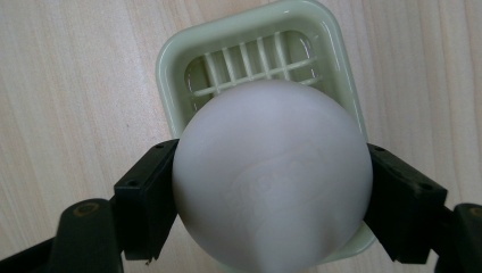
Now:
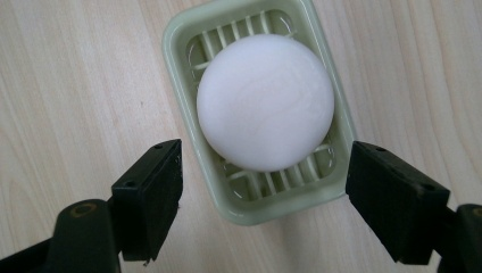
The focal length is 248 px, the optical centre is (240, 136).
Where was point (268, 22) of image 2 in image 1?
[284, 43]
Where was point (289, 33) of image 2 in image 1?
[307, 58]
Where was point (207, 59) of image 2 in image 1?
[210, 84]
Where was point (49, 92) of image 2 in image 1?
[17, 109]
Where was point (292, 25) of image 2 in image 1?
[312, 50]
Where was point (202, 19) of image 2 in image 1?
[205, 40]
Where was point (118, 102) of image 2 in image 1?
[101, 125]
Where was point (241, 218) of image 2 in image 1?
out of view
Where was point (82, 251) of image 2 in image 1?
on the gripper
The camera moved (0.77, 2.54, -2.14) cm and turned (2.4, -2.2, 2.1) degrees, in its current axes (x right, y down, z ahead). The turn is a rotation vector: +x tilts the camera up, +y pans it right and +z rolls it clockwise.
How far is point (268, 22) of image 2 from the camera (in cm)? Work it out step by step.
Match in image 1: (284, 43)
Lens distortion: small
Corrected for the turn = (284, 43) rotated by (-2.4, 2.2, -2.1) degrees = (290, 52)
Parallax in y = 52 - 22 = 30 px
Pixels from centre = 52 - 136 = -84 px
Depth = (focal length · move down - pixels from centre · move ahead) / parallax = (248 · 2.54 - (-84) · (-2.14)) / 30 = (629.92 - 179.76) / 30 = 450.16 / 30 = 15.0 cm
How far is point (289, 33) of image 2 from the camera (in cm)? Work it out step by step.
Match in image 1: (307, 58)
Lens distortion: small
Corrected for the turn = (307, 58) rotated by (-2.4, 2.2, -2.1) degrees = (314, 66)
Parallax in y = 66 - 33 = 33 px
Pixels from centre = 66 - 136 = -70 px
Depth = (focal length · move down - pixels from centre · move ahead) / parallax = (248 · 2.54 - (-70) · (-2.14)) / 33 = (629.92 - 149.8) / 33 = 480.12 / 33 = 14.5 cm
